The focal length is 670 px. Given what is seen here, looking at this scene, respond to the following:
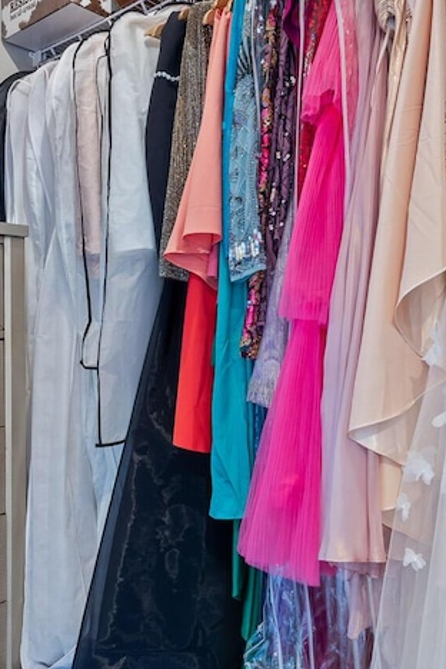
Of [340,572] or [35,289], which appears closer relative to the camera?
[340,572]

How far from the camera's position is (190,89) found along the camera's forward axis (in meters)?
1.30

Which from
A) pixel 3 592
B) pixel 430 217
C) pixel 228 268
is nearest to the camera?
pixel 430 217

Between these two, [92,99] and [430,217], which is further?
[92,99]

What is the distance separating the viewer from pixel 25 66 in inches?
82.9

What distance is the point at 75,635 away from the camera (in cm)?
148

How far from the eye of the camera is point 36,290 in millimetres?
1526

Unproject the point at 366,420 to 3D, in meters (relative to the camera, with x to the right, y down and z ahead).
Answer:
(0.20, 0.12, 0.95)

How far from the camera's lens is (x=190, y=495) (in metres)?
1.34

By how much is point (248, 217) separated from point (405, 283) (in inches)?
13.2

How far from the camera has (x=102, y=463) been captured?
1.50 m

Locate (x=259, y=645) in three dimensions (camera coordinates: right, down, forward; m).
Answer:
(0.07, 0.57, 1.24)

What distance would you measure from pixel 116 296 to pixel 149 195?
223 millimetres

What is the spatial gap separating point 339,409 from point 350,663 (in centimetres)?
43

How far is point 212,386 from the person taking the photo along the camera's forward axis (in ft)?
4.08

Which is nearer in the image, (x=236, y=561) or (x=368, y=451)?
(x=368, y=451)

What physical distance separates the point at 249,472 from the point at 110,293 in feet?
1.60

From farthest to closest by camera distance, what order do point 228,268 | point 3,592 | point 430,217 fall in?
1. point 3,592
2. point 228,268
3. point 430,217

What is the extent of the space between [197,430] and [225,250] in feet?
1.10

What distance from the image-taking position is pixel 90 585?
4.62ft

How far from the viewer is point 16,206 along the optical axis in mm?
1582

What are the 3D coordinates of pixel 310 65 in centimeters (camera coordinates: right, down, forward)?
(15, -46, 113)

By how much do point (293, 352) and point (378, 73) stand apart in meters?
0.46
